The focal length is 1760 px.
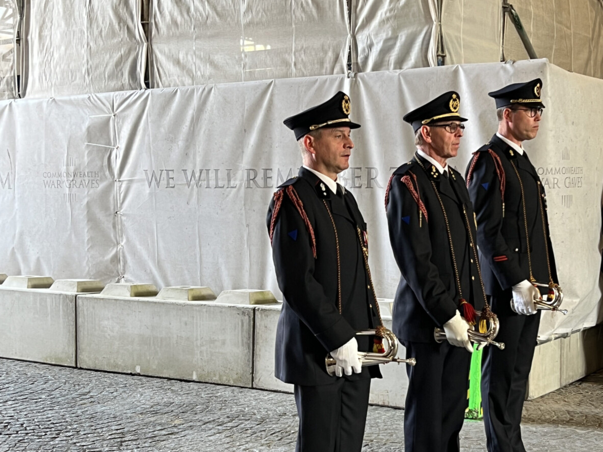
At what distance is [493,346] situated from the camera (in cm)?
1023

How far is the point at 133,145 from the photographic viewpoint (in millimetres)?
17031

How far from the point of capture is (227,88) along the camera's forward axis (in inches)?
626

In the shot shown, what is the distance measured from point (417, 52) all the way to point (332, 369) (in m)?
7.38

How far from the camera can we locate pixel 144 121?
662 inches

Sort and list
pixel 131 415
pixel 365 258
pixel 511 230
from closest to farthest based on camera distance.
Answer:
pixel 365 258, pixel 511 230, pixel 131 415

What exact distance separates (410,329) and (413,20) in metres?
6.09

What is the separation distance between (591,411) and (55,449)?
429 cm

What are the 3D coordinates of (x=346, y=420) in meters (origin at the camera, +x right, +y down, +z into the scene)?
(0.19, 0.83, 7.50)

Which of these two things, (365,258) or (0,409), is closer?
(365,258)

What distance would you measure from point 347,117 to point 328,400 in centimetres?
134

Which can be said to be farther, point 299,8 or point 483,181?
point 299,8

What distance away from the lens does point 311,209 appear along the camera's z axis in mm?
7363

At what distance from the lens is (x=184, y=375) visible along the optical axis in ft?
51.0

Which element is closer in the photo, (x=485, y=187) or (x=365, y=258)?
(x=365, y=258)

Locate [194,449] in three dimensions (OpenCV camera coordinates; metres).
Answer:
(-0.69, 1.44, 11.28)

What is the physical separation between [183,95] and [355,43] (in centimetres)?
210

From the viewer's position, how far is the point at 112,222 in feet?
57.1

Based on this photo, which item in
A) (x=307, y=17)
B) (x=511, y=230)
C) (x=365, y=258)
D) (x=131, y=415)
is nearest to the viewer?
(x=365, y=258)

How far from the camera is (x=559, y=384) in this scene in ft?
48.8

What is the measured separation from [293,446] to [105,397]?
3271 millimetres

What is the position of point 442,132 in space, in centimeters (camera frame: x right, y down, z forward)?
(71, -47, 890)

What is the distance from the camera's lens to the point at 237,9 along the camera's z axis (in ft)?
53.1
